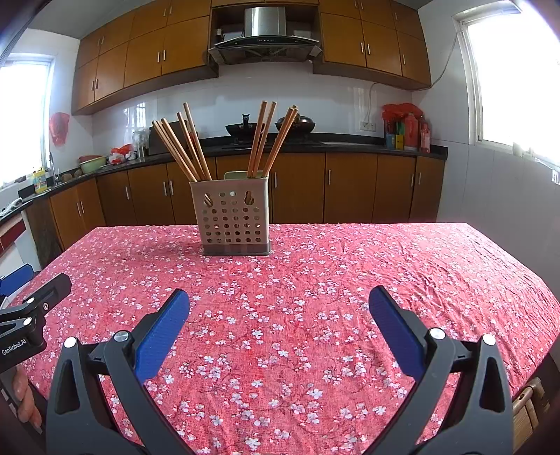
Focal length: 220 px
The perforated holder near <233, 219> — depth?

About 14.4in from the camera.

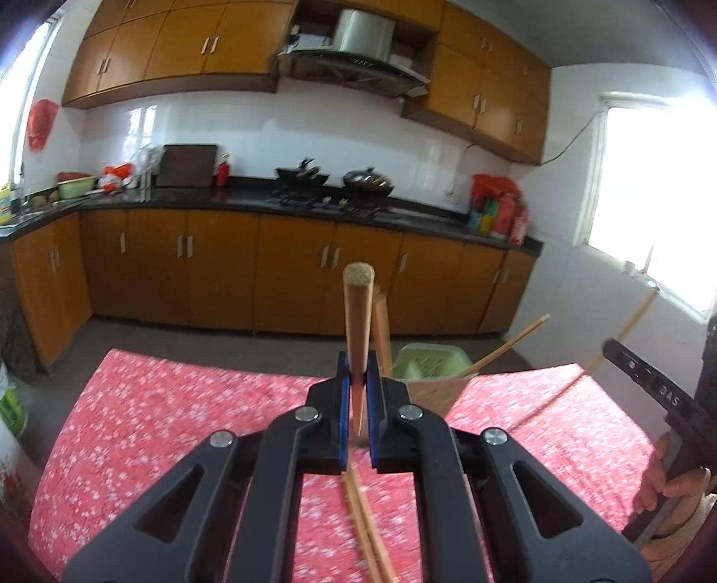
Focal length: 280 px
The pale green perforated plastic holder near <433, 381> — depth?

About 11.9in from the camera.

